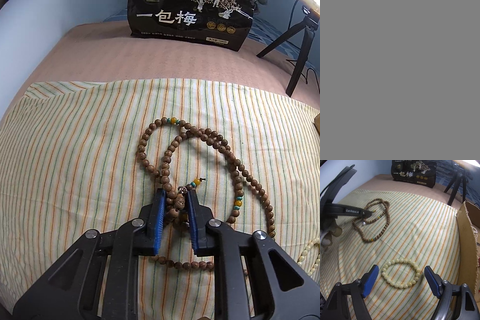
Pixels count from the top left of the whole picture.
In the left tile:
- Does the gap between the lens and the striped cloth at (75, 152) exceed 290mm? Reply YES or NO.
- NO
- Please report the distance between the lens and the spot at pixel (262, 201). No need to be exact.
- 118mm
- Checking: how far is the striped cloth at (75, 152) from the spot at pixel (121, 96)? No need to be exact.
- 80mm
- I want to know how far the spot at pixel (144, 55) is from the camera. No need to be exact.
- 202mm
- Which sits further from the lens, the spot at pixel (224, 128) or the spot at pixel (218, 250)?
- the spot at pixel (224, 128)
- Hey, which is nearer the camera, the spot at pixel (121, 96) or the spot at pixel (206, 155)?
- the spot at pixel (206, 155)
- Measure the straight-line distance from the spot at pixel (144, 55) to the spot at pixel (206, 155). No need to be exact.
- 191mm
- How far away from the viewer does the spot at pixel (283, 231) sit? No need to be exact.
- 103mm
